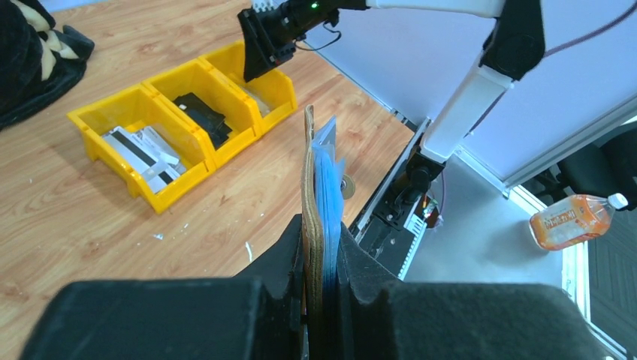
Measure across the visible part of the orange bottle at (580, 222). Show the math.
True span ≈ 10.9 cm
Edges: (571, 195), (587, 240)
Apparent span = √((587 − 571)² + (240 − 195)²) = 48 px
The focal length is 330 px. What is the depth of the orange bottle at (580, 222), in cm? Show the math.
Depth = focal length × true span ÷ apparent span = 330 × 10.9 ÷ 48 = 74.9 cm
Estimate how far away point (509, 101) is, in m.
0.786
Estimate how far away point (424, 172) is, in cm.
61.6
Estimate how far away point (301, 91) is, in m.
0.780
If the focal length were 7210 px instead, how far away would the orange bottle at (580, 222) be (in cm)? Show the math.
Depth = focal length × true span ÷ apparent span = 7210 × 10.9 ÷ 48 = 1637.3 cm
